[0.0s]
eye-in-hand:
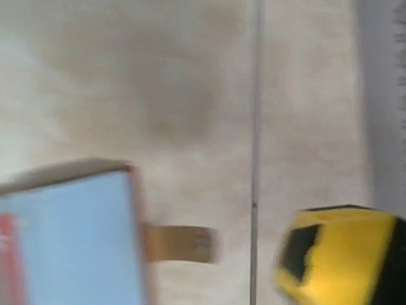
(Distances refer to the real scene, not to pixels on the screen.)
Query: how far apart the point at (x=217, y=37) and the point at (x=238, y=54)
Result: 3.2 centimeters.
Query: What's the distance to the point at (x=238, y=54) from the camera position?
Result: 41.0 centimeters.
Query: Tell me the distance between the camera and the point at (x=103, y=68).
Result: 29.4 centimeters.
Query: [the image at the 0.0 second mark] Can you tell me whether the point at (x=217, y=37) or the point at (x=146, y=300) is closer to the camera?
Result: The point at (x=146, y=300).
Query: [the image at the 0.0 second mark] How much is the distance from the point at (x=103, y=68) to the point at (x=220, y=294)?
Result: 18.4 centimeters.
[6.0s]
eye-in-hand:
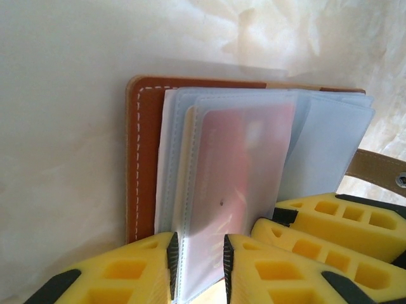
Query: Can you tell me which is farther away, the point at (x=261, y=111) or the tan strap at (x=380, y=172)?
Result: The tan strap at (x=380, y=172).
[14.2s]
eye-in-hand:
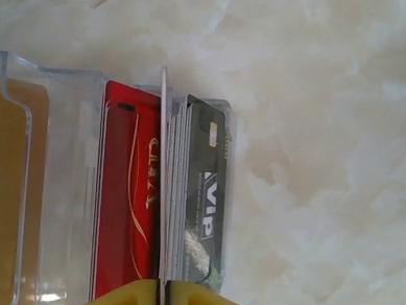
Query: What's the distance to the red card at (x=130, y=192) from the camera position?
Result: 15.8 centimeters.
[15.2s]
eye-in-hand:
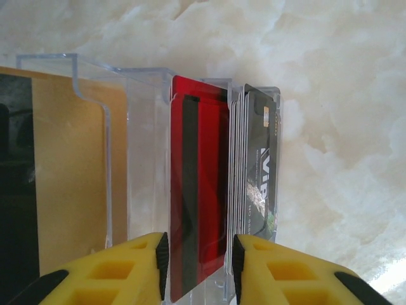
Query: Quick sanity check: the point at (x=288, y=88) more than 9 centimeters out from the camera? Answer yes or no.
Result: Yes.
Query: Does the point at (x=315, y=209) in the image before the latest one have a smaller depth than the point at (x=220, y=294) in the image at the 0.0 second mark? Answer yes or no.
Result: Yes.
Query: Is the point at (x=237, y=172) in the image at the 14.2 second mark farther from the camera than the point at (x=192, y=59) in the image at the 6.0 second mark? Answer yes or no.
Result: Yes.
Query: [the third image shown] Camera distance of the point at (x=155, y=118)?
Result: 17.2 centimeters.
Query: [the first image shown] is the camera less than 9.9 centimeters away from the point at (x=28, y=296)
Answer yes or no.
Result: No.
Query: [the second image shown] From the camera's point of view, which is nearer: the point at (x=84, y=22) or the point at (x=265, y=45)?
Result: The point at (x=84, y=22).
